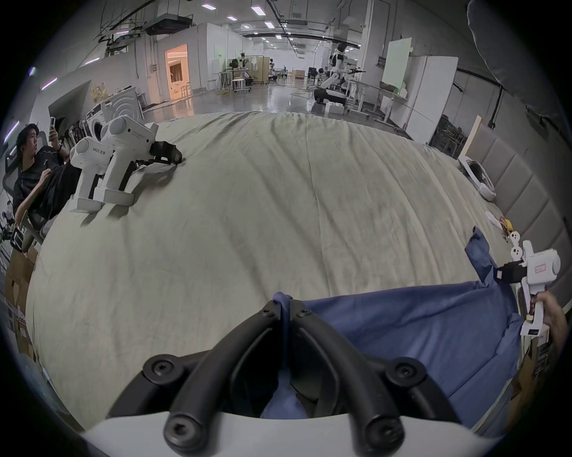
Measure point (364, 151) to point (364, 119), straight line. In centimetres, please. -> 313.9 centimeters
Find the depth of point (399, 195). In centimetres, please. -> 31.0 centimeters
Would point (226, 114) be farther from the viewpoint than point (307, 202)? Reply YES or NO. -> YES
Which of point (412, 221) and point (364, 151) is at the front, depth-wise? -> point (412, 221)
